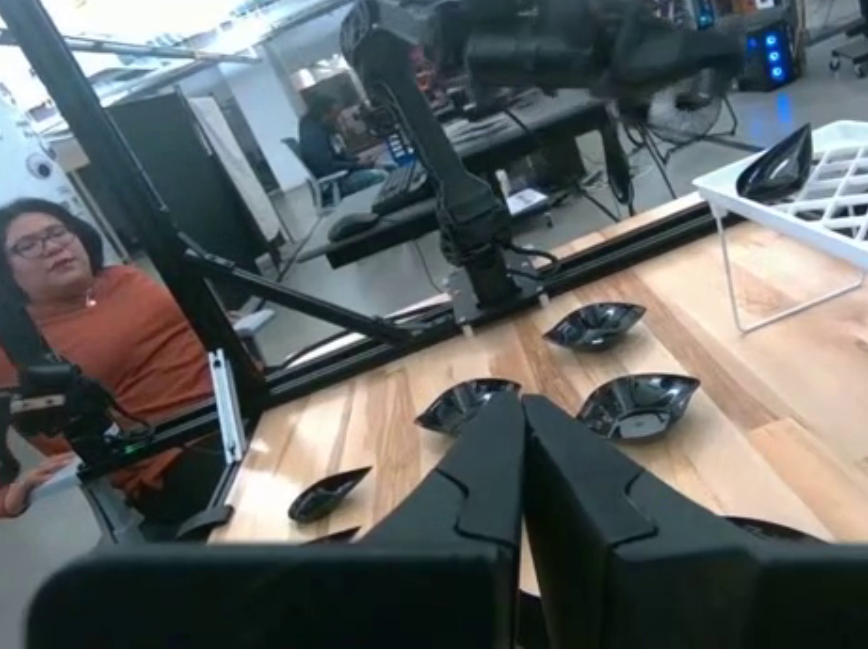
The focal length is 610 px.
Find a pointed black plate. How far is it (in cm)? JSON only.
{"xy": [772, 177], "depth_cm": 44.7}
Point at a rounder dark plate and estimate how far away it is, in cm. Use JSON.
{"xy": [458, 403], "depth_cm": 63.8}
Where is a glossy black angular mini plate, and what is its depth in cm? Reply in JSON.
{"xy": [635, 405], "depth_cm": 51.8}
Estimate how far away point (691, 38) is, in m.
0.417
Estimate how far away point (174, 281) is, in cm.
75.6
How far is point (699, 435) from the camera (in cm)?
48.0
